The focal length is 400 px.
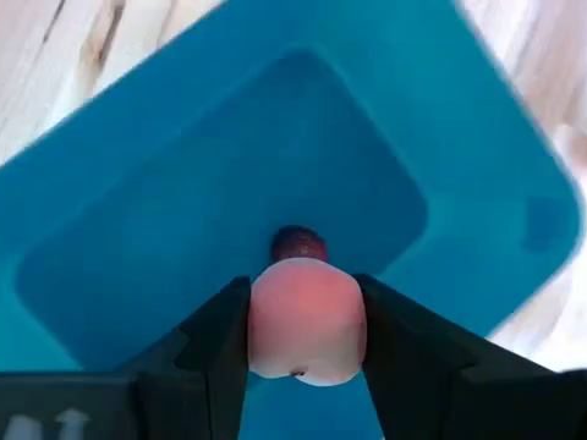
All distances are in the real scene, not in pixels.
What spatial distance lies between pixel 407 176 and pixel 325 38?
2.85 inches

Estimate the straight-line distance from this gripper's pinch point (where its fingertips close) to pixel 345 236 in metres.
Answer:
0.079

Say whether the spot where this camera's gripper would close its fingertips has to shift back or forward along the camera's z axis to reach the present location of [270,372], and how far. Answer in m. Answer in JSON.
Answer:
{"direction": "back", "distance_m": 0.018}

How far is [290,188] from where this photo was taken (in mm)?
177

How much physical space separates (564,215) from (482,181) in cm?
3.1

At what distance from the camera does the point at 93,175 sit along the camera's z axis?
145 millimetres

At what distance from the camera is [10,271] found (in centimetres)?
14.7

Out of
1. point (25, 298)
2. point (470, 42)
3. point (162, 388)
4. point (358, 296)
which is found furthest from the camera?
point (25, 298)

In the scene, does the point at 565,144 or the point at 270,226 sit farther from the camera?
the point at 565,144

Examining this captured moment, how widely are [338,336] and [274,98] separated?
0.117 meters

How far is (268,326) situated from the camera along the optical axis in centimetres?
8.9

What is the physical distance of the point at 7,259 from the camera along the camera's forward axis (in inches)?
5.68

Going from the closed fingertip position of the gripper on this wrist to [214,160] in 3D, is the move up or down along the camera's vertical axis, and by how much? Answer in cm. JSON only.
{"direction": "up", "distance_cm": 4.6}

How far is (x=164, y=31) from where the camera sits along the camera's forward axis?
0.162m

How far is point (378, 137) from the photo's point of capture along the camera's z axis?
18.6 centimetres

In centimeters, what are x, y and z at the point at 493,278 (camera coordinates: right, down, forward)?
(7.3, 2.2, 15.1)

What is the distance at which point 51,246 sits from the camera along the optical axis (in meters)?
0.152

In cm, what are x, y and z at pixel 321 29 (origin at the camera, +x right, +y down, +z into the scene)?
(1.1, -8.1, 16.9)

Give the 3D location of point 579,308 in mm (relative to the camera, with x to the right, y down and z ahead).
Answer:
(152, 47, 221)

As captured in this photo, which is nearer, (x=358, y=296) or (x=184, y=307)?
(x=358, y=296)

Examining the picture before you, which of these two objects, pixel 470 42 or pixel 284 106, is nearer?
pixel 470 42

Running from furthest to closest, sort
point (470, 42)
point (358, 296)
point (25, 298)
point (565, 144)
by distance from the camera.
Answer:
point (565, 144), point (25, 298), point (470, 42), point (358, 296)

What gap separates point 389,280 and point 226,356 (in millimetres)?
133

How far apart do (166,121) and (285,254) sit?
0.230 ft

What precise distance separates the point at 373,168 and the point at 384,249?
3.9 cm

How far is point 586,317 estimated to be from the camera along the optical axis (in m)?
0.223

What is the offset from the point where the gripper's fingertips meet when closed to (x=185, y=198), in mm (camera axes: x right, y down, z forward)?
(-48, -29, 56)
